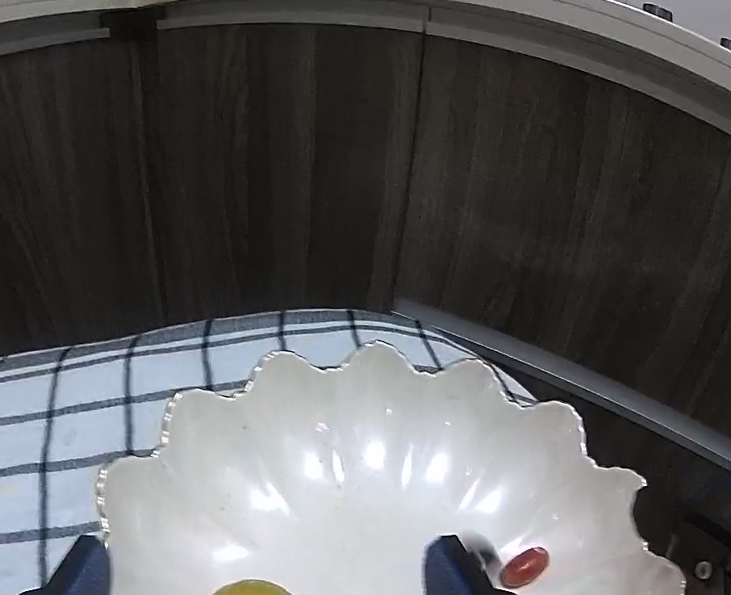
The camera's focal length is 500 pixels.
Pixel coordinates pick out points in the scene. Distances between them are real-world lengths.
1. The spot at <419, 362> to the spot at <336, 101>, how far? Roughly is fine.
303 mm
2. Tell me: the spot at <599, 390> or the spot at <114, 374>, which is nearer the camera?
the spot at <114, 374>
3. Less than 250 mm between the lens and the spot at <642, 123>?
no
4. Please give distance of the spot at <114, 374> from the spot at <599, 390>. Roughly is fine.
505 mm
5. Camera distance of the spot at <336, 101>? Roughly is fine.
518 mm
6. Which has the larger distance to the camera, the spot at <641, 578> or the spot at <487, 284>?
the spot at <487, 284>
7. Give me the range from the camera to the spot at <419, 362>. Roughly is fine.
396 mm
